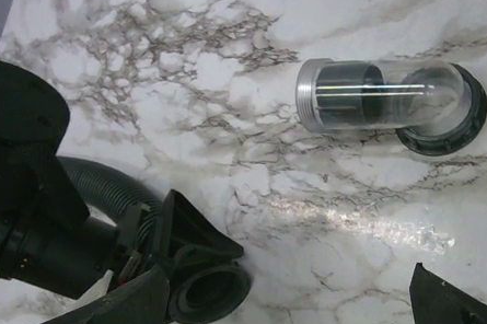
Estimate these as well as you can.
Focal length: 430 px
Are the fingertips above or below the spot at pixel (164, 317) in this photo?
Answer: Above.
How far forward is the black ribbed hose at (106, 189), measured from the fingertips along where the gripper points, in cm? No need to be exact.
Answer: 22 centimeters.
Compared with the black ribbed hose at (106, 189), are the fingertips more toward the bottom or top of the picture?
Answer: Bottom.
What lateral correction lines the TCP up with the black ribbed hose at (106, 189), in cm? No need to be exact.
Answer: 19 centimeters to the left.
